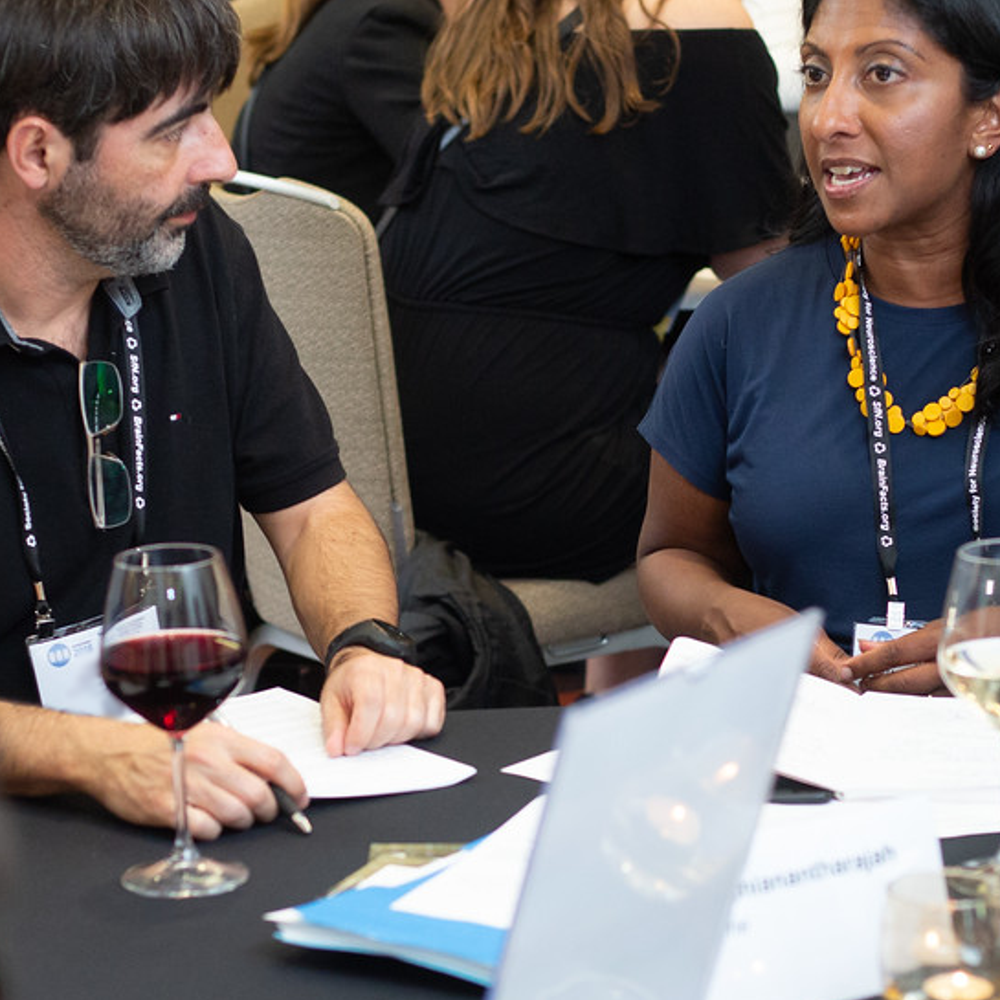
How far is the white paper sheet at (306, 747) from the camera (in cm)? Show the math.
Endpoints: (232, 696), (448, 786)
Physical span ≈ 17.8 cm
Span in pixels = sqrt((448 - 232)^2 + (786 - 696)^2) = 234 px
Focal length ≈ 2500 px
Distance = focal length * physical span / span in pixels = 2500 * 17.8 / 234 = 190.2 cm
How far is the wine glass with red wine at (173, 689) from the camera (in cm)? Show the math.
Endpoints: (159, 544), (195, 898)
Physical span ≈ 24.2 cm
Span in pixels = sqrt((195 - 159)^2 + (898 - 544)^2) = 356 px
Distance = focal length * physical span / span in pixels = 2500 * 24.2 / 356 = 169.9 cm
